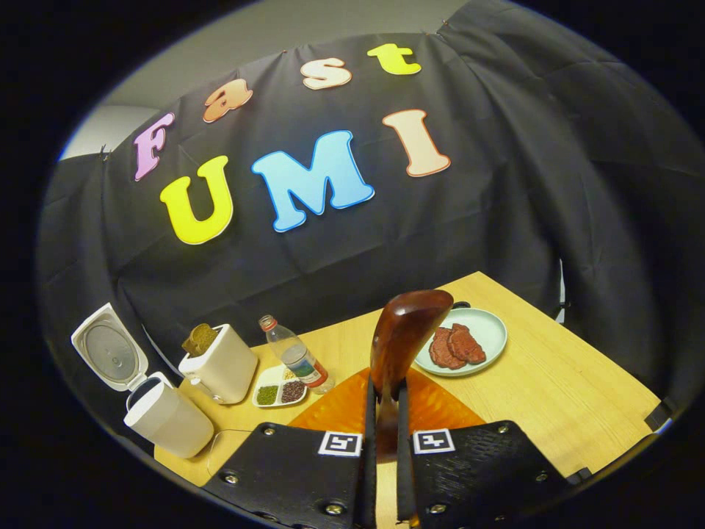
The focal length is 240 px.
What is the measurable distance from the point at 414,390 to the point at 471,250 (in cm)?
78.9

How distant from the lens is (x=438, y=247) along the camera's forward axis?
2.555 feet

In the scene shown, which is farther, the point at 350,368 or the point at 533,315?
the point at 350,368

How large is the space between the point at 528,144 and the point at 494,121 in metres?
0.179

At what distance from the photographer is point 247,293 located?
82.5 centimetres

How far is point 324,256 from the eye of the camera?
80.1cm

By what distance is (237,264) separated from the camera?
2.608 feet

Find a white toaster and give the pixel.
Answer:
[219,365]

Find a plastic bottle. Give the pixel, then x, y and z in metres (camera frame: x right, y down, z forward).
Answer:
(294, 360), at (-0.114, 0.202, 0.407)

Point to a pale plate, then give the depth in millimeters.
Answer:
(489, 327), 418 millimeters

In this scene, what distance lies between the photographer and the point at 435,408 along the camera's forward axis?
0.084 meters

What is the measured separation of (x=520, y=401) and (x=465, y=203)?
27.70 inches

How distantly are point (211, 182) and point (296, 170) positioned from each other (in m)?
0.321

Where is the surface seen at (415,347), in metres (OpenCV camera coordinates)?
(0.026, 0.040, 0.093)

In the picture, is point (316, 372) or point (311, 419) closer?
point (311, 419)

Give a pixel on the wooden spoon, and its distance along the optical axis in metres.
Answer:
(406, 330), 0.088 metres

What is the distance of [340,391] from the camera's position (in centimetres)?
10.9

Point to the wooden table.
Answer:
(573,397)

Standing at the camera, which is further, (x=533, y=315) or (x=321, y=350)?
(x=321, y=350)

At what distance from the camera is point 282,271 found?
2.664 ft

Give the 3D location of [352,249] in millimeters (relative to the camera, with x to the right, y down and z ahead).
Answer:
(-2, -56, 793)

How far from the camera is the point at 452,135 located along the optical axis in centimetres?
67.5

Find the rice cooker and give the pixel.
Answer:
(168, 420)
